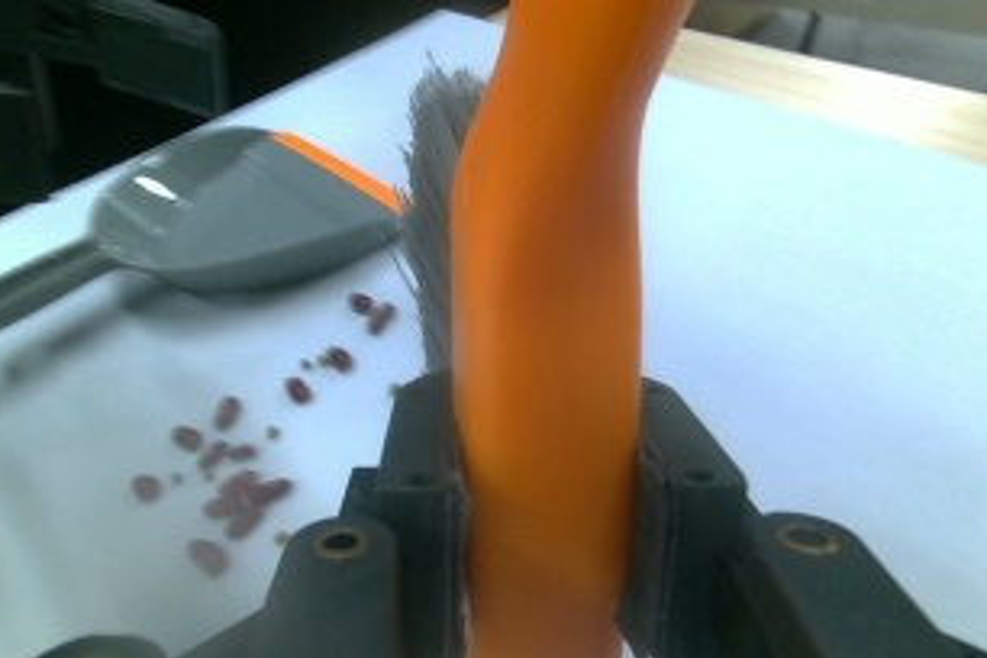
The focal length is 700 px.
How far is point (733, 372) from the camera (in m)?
0.263
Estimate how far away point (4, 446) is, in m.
0.317
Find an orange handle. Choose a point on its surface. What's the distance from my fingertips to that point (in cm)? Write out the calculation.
Where the fingertips would meet: pixel (521, 439), depth: about 11.2 cm
Orange handle: pixel (546, 188), depth: about 7.4 cm
Ahead = object depth - fingertip depth = 7.4 - 11.2 = -3.8 cm
Right of the fingertips: about 0.0 cm
Down from the fingertips: about -2.9 cm
Straight-line distance = sqrt(ahead^2 + right^2 + down^2) = sqrt((-3.8)^2 + 0.0^2 + (-2.9)^2) = 4.8 cm
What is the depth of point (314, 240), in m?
0.344
